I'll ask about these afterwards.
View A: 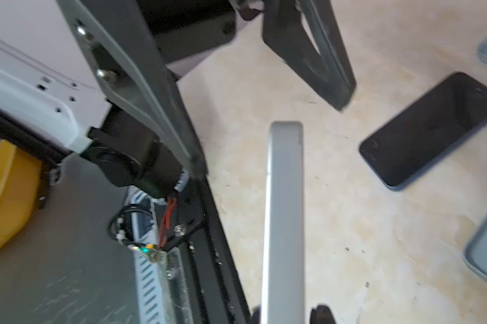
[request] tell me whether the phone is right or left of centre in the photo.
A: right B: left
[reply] A
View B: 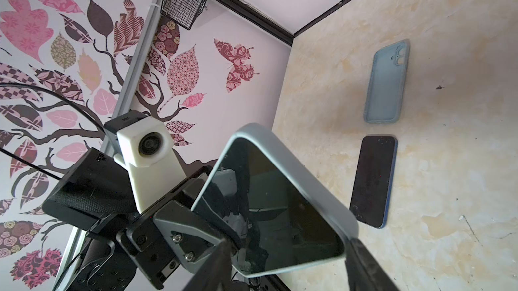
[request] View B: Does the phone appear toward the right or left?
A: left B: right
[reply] B
